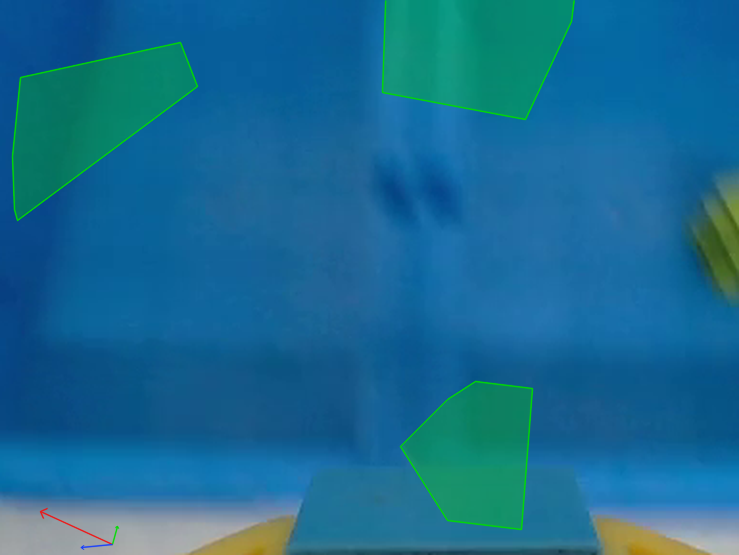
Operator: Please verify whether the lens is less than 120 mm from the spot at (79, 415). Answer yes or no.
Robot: No.
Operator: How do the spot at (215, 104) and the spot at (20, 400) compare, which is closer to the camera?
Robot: spot at (20, 400)
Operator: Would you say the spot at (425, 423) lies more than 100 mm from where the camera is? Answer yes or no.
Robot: Yes.
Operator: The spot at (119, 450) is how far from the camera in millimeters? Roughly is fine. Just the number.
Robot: 212
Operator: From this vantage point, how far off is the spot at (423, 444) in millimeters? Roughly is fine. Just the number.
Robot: 181
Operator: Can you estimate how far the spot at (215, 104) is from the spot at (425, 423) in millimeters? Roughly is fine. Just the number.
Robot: 184
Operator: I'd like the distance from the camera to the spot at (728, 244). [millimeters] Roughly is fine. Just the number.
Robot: 248
